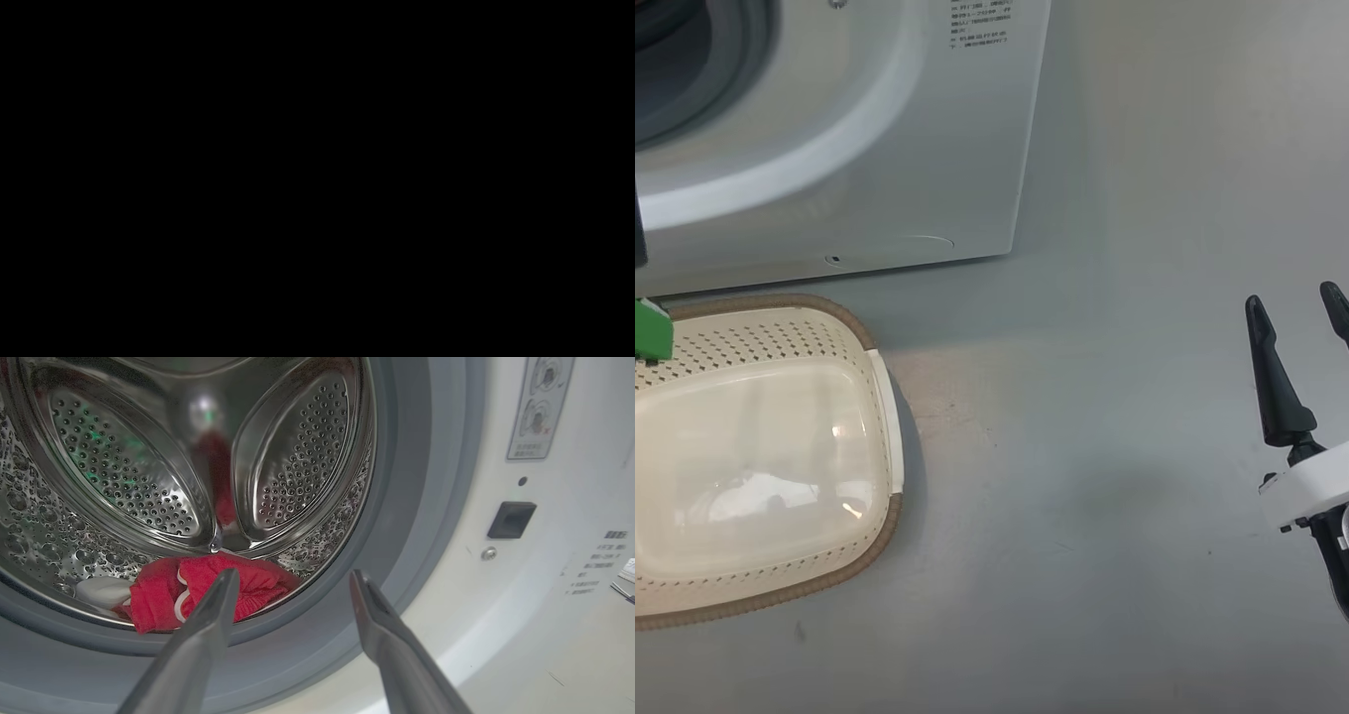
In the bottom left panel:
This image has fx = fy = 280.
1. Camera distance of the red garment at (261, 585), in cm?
24.5cm or so.
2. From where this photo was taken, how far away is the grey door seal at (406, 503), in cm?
The grey door seal at (406, 503) sits about 13.7cm away.
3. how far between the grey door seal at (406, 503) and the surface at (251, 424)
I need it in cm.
About 30.6cm, straight-line.
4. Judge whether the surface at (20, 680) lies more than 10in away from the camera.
No.
